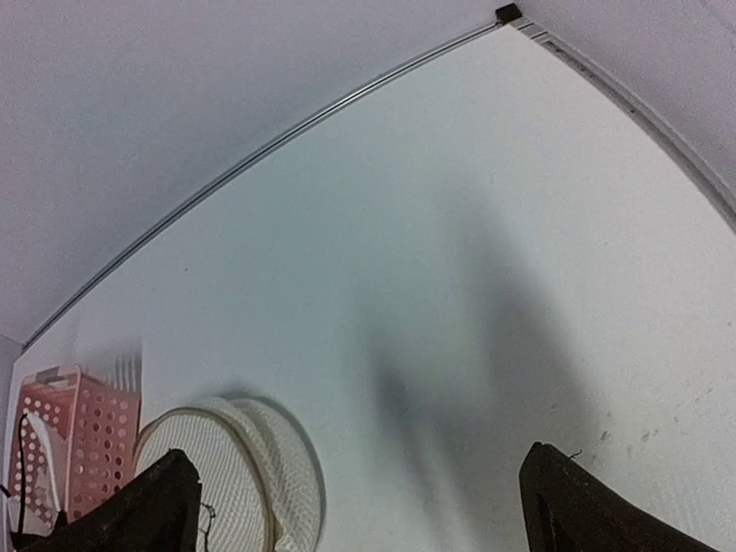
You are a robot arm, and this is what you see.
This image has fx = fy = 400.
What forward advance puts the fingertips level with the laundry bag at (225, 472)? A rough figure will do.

10 centimeters

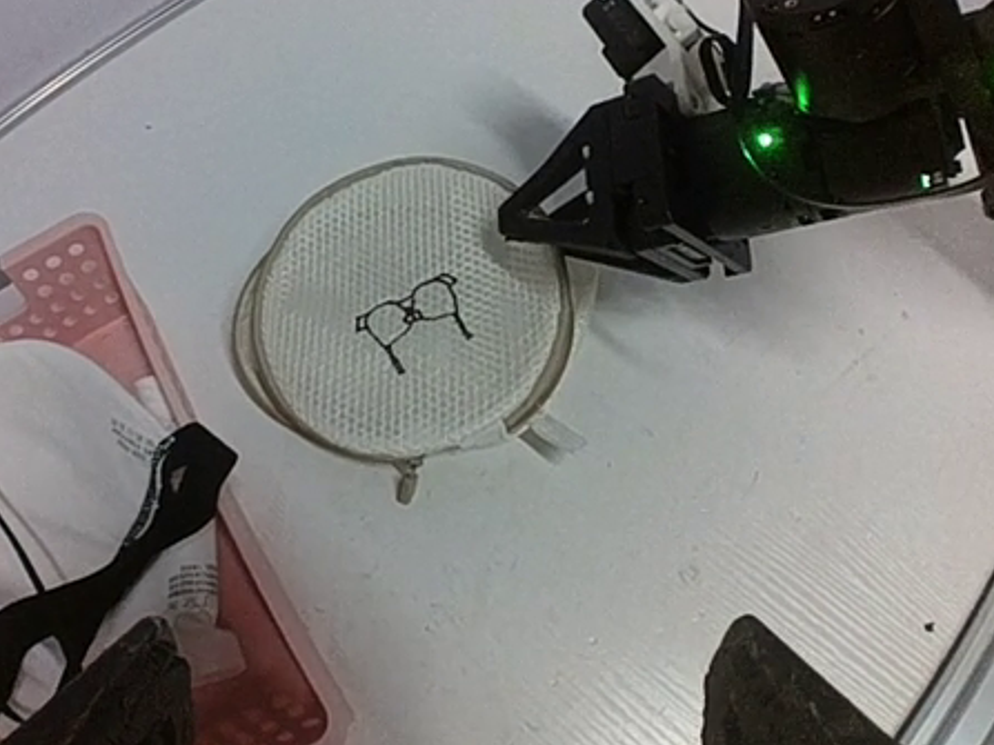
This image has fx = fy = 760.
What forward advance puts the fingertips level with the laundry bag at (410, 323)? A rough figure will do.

27 centimeters

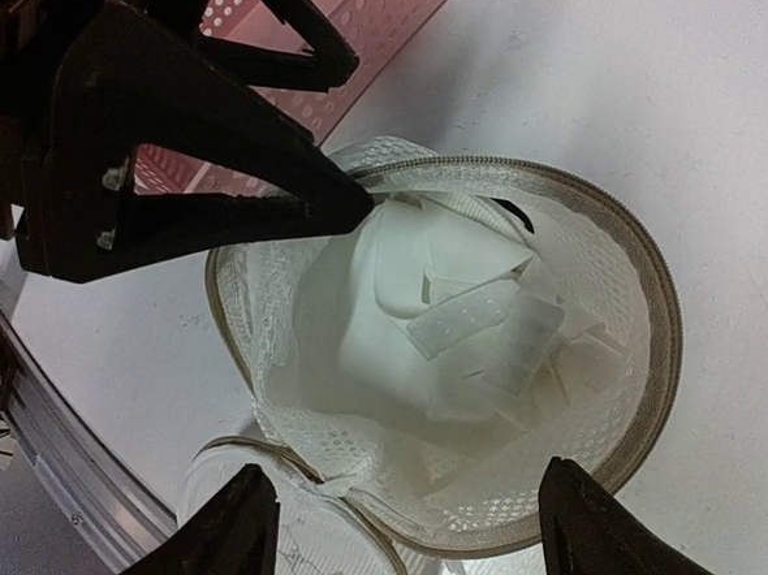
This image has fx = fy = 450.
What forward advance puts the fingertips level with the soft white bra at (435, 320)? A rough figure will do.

8 centimeters

